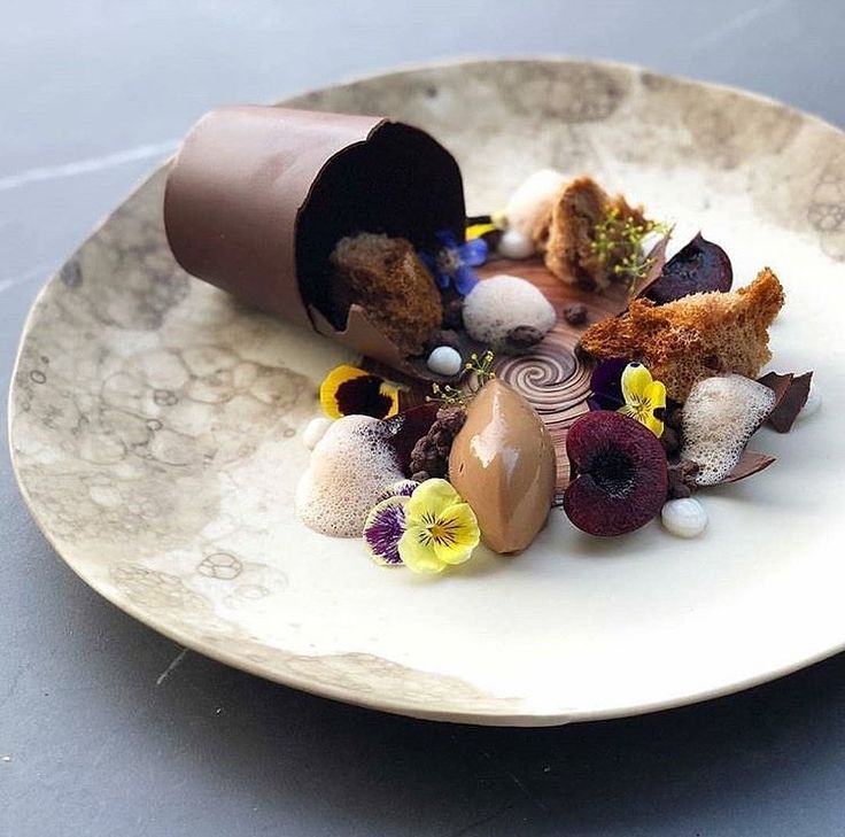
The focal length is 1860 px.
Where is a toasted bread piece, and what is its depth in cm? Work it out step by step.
Location: (694, 334)
Edges: (588, 353), (774, 318)
Span in pixels = √((774 − 588)² + (353 − 318)²) = 189 px
Actual span ≈ 4.2 cm
Distance = focal length × actual span ÷ span in pixels = 1860 × 4.2 ÷ 189 = 41.3 cm
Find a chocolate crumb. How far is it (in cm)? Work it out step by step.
Location: (436, 444)
Edges: (418, 480), (458, 407)
Span in pixels = √((458 − 418)² + (480 − 407)²) = 83 px
Actual span ≈ 1.8 cm
Distance = focal length × actual span ÷ span in pixels = 1860 × 1.8 ÷ 83 = 40.3 cm
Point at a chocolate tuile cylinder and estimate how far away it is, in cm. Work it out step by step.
Location: (304, 207)
Edges: (164, 207), (463, 207)
Span in pixels = 463 − 164 = 299 px
Actual span ≈ 7.0 cm
Distance = focal length × actual span ÷ span in pixels = 1860 × 7.0 ÷ 299 = 43.5 cm
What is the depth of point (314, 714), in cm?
37.1
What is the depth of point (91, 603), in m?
0.396
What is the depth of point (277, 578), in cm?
38.8
